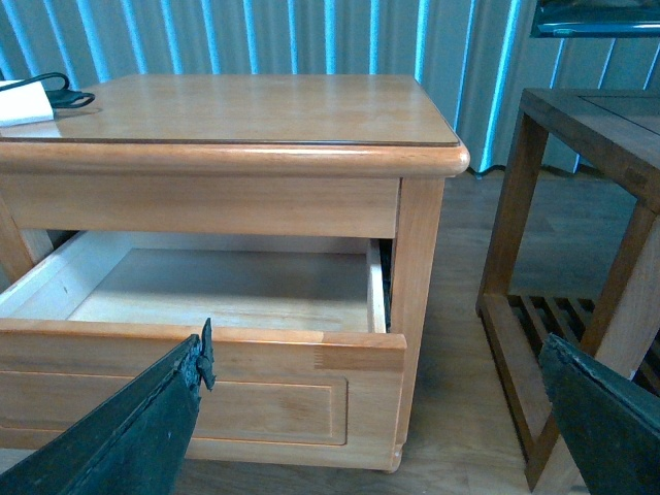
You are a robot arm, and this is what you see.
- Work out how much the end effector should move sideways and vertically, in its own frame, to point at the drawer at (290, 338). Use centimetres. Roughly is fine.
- 4 cm left; 12 cm down
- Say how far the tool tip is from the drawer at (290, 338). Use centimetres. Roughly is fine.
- roughly 18 cm
